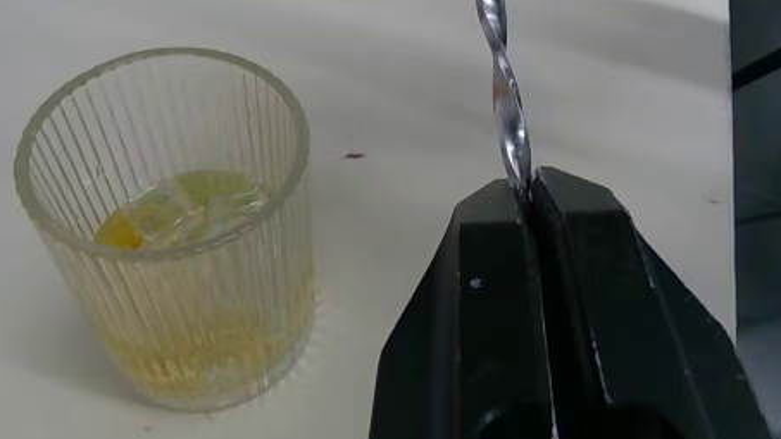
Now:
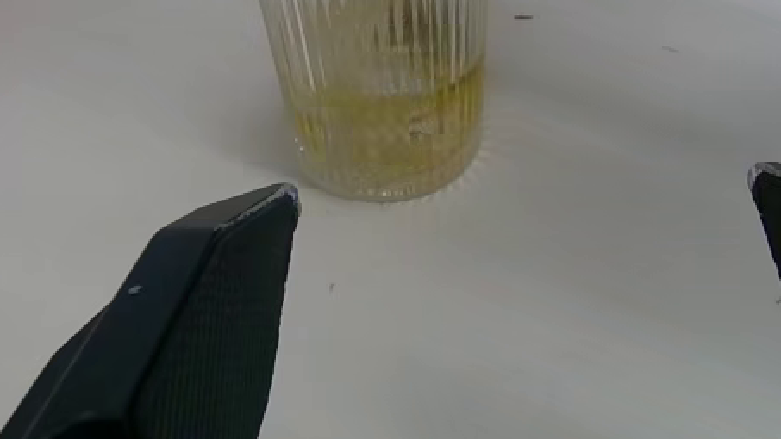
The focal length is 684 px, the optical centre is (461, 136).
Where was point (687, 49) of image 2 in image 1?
hidden
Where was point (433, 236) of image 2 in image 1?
out of view
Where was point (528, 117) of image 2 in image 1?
[359, 288]
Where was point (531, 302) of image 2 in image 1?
out of view
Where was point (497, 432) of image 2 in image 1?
out of view
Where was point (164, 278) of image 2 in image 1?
on the gripper
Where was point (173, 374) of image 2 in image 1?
on the gripper
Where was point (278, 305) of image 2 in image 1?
on the gripper
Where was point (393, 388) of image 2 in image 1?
out of view
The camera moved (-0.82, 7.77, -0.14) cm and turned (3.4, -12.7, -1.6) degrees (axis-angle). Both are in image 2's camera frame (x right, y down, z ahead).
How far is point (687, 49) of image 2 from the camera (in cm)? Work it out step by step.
In image 1: hidden, so can't triangulate
Estimated depth ≈ 27.8 cm
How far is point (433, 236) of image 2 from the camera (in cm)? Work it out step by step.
In image 1: out of view, so can't triangulate
Estimated depth ≈ 21.6 cm
